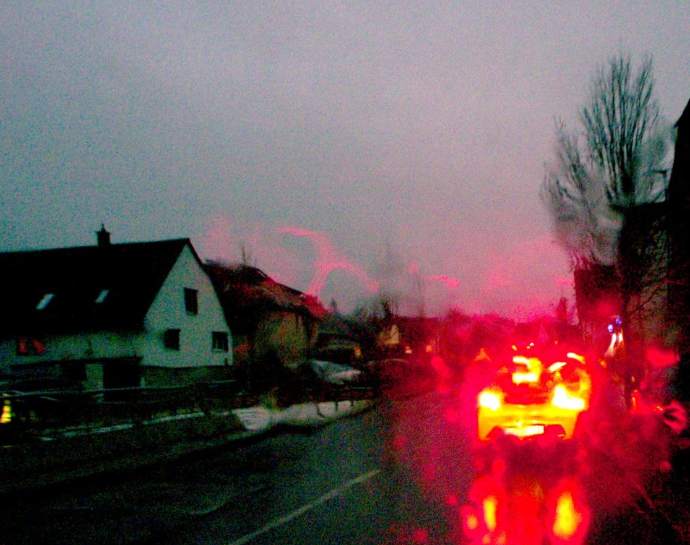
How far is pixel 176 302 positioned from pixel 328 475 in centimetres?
3230

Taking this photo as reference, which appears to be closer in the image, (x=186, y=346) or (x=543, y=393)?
(x=543, y=393)

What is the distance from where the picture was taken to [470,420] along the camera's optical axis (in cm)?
914

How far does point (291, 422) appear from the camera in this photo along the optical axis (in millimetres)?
16689

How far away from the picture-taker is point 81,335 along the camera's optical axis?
123 ft

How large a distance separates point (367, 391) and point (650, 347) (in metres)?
13.7

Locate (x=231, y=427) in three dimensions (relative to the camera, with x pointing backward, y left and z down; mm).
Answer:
(-13311, 2286, 3216)

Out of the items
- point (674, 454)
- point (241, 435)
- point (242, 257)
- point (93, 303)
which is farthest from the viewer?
point (93, 303)

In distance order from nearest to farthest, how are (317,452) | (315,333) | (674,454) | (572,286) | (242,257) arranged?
1. (674,454)
2. (317,452)
3. (572,286)
4. (242,257)
5. (315,333)

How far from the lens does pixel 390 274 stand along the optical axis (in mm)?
30746

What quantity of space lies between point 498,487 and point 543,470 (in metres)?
0.77

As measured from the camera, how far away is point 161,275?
3892cm

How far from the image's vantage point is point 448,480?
297 inches

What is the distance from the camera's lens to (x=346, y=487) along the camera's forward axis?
24.8 ft

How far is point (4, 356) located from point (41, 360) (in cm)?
229

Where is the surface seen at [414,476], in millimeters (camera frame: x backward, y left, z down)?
(-7933, -898, 2703)

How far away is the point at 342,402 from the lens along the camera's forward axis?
74.6 feet

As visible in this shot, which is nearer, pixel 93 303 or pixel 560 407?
pixel 560 407

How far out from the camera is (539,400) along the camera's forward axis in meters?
8.86

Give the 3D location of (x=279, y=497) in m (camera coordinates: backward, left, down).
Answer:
(-7.24, 0.76, 2.60)

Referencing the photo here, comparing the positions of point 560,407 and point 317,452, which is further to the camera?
point 317,452

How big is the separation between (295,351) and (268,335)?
570 cm

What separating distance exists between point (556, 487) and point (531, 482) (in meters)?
0.39
